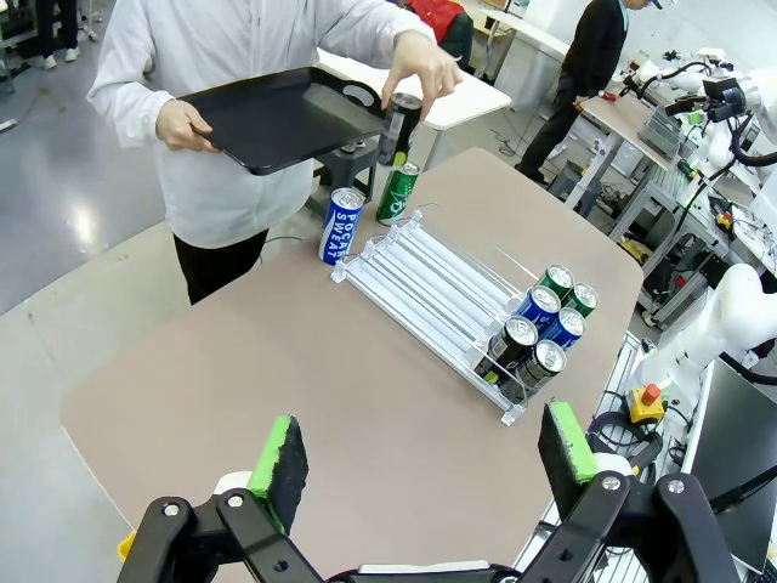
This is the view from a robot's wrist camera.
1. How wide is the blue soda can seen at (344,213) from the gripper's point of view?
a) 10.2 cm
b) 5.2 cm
b
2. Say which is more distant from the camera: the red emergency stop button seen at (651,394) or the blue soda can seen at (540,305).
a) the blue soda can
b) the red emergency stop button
b
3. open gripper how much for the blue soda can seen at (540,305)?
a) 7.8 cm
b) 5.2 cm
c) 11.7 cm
b
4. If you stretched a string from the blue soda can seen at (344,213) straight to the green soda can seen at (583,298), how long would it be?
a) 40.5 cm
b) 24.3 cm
a
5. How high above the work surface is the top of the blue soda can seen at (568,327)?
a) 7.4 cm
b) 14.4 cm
b
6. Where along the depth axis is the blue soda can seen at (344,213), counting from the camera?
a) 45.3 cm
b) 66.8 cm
b
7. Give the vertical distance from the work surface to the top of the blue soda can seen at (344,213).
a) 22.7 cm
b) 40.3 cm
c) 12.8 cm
c
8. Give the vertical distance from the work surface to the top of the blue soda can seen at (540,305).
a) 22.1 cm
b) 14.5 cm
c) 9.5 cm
b
